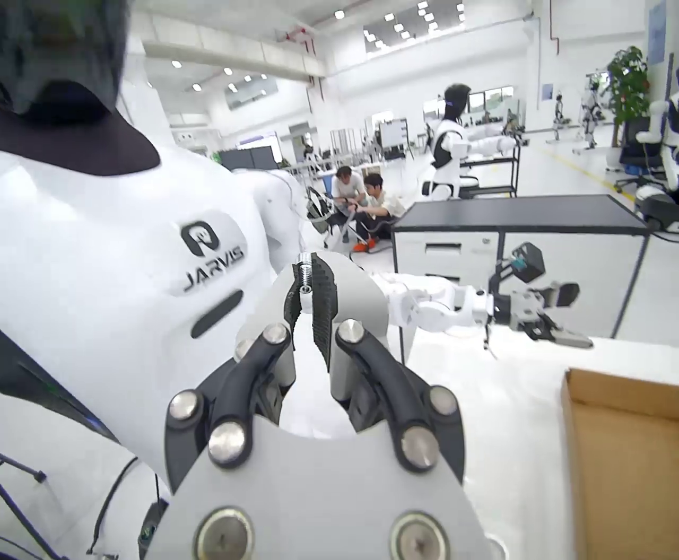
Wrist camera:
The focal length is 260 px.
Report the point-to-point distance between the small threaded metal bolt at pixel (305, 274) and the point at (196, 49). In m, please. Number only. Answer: 5.84
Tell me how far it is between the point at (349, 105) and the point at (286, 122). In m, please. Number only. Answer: 1.67
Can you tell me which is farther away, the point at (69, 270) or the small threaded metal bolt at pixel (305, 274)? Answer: point at (69, 270)
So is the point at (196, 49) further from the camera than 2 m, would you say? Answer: Yes.
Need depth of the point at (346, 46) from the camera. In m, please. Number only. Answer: 5.76
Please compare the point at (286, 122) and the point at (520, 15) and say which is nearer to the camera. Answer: point at (520, 15)
